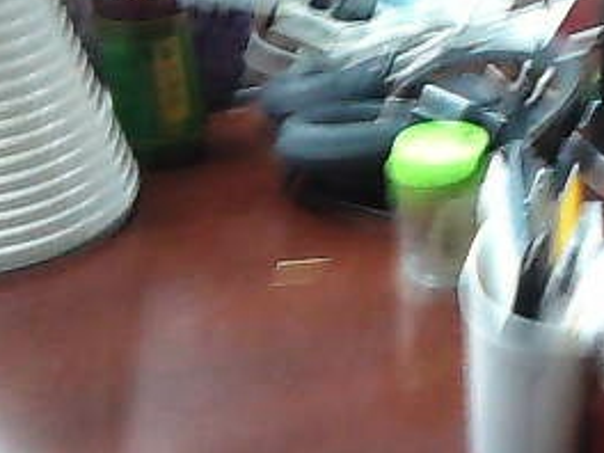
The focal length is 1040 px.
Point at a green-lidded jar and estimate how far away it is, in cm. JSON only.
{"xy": [435, 165], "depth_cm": 53.6}
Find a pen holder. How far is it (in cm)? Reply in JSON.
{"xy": [527, 387], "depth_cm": 38.3}
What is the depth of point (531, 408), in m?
0.387
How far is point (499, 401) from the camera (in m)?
0.395
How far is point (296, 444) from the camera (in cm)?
46.2
